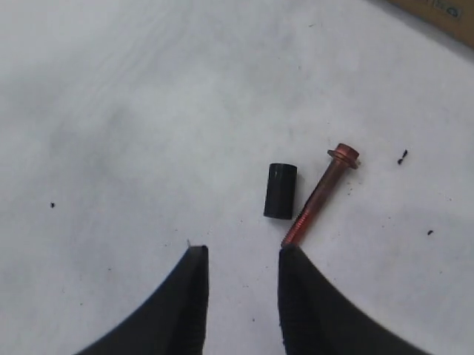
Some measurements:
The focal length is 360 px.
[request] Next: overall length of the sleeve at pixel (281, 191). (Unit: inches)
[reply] About 1.3 inches
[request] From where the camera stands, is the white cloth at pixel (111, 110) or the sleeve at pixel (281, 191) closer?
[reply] The sleeve
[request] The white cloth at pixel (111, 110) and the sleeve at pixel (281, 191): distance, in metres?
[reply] About 0.145 metres
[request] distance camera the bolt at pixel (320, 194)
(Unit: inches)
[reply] About 8.8 inches
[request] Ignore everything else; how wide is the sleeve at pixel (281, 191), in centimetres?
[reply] About 1.8 centimetres
